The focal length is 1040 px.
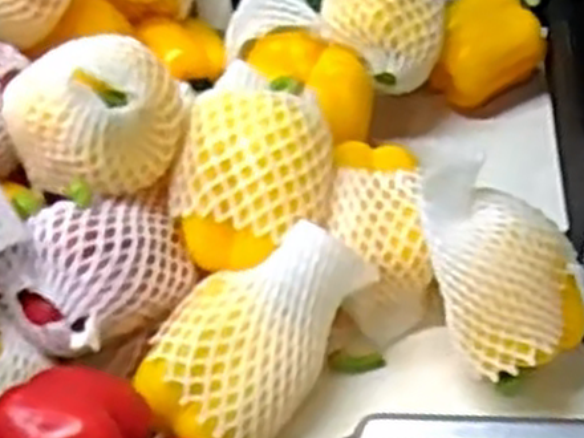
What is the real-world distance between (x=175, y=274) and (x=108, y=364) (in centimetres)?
6.9

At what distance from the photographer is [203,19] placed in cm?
80.3

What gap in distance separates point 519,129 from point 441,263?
0.798 ft

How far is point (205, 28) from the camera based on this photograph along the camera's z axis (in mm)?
787

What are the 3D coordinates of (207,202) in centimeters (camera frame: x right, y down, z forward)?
(-4.9, -0.9, 62.7)

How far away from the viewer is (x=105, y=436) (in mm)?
546

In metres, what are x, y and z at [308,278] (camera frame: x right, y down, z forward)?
(0.010, 0.034, 0.599)

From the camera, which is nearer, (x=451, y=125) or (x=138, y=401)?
(x=138, y=401)

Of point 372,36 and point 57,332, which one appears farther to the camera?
point 372,36

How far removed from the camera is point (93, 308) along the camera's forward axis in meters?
0.588

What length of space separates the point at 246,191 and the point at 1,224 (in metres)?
0.134

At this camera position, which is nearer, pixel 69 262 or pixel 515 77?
pixel 69 262

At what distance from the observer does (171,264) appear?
628 mm

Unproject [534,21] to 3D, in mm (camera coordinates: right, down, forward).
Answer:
(185, -151, 793)

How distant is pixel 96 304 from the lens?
1.929 feet

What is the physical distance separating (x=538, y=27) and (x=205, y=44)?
0.822ft

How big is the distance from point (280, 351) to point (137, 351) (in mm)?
94

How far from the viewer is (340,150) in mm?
681

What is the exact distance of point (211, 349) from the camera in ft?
1.944

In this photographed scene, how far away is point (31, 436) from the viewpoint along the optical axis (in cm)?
53.9

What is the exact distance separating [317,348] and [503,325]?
0.110 metres
